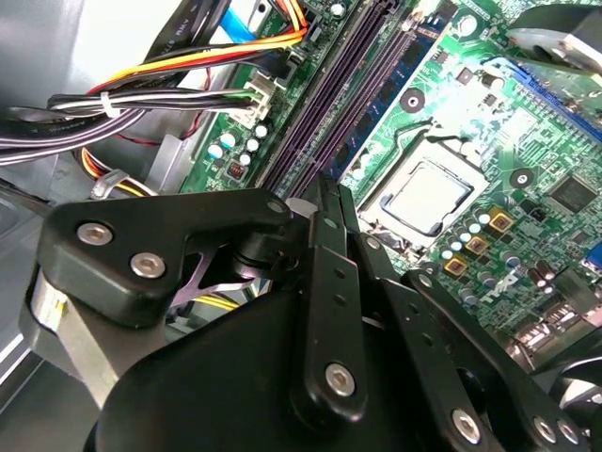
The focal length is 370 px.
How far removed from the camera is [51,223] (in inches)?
2.79

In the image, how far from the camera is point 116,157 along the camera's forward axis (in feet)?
0.744

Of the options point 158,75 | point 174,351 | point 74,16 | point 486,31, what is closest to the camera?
point 174,351

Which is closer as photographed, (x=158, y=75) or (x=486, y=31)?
(x=158, y=75)

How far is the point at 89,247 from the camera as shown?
7.0 centimetres

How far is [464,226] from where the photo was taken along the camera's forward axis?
214mm

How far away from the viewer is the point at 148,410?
5.3cm

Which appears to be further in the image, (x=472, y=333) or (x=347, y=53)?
(x=347, y=53)

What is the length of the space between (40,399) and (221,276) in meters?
0.163

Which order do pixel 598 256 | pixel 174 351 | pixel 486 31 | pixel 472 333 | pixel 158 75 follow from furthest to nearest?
pixel 598 256 > pixel 486 31 > pixel 158 75 > pixel 472 333 > pixel 174 351

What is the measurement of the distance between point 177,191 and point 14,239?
90 millimetres

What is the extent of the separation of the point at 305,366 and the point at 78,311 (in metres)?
0.044

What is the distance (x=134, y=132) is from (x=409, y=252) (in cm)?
17.9

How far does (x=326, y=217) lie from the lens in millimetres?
125

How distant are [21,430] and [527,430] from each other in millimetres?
221

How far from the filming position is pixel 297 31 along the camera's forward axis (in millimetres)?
146

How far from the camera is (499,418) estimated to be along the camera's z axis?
0.083m

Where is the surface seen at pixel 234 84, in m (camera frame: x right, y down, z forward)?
(-0.033, -0.071, 0.189)

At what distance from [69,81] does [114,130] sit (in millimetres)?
83

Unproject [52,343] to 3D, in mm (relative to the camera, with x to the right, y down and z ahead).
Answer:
(-53, 26, 79)

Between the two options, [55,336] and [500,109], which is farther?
[500,109]

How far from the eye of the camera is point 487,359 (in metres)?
0.094

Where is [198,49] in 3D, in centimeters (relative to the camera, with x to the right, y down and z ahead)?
(-3.7, -6.3, 13.3)
